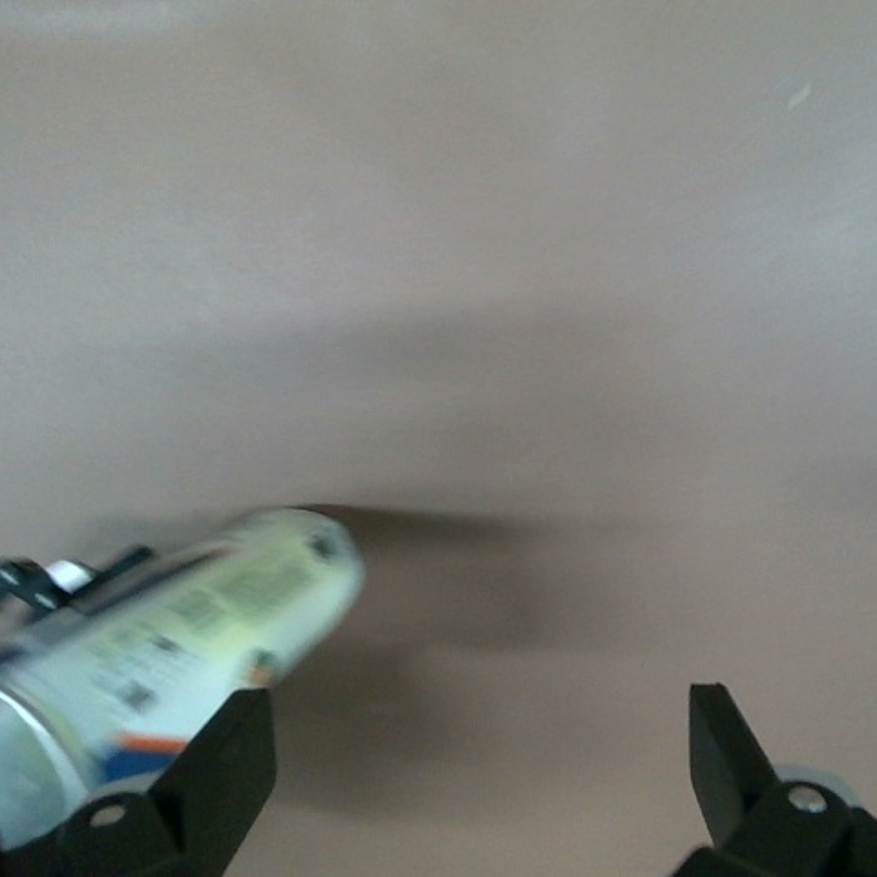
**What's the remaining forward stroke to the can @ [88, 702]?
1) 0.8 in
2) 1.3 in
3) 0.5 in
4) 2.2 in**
4) 2.2 in

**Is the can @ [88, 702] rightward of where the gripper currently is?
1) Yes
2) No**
2) No

